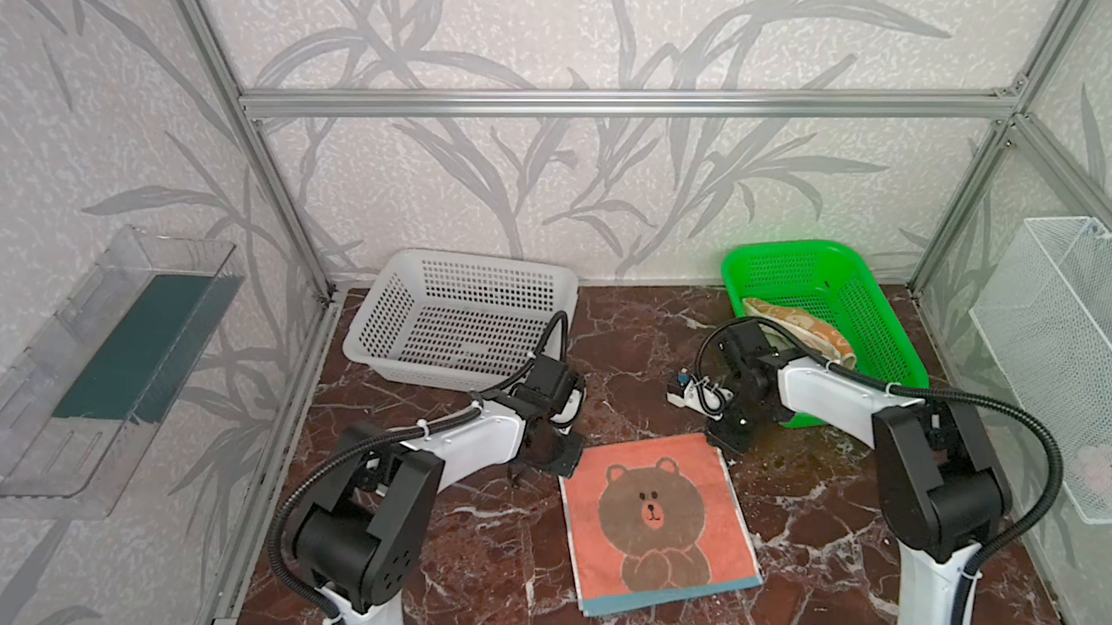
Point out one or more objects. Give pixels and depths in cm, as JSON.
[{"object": "aluminium frame rail", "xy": [253, 103], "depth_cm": 95.9}]
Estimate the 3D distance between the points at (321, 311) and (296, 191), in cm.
26.1
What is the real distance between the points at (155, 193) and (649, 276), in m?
0.823
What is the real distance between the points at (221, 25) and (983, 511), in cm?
110.9
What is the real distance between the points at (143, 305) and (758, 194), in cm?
95.0
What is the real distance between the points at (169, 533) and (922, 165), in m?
1.299
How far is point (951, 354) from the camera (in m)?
1.192
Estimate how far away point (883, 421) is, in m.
0.556
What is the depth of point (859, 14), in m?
0.886
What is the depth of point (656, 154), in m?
1.070
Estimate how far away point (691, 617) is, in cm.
84.5
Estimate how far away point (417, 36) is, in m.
0.908
